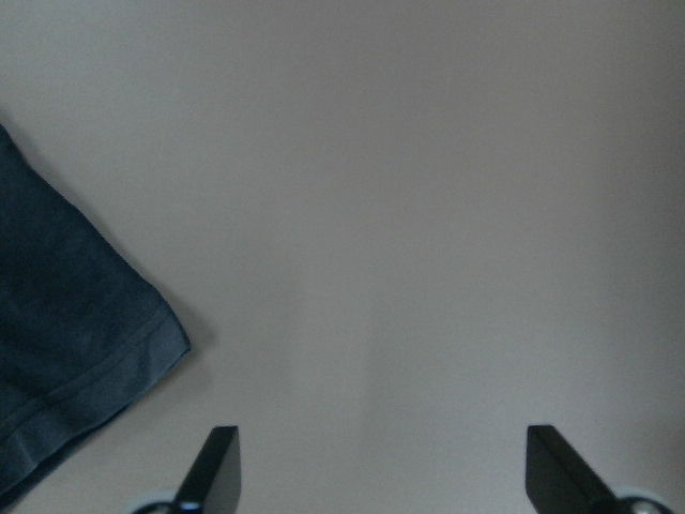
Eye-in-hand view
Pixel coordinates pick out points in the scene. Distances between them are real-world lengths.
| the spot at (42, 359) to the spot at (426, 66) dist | 26 cm |
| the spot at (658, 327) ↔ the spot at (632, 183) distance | 9 cm |
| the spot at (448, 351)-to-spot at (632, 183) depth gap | 5 cm |
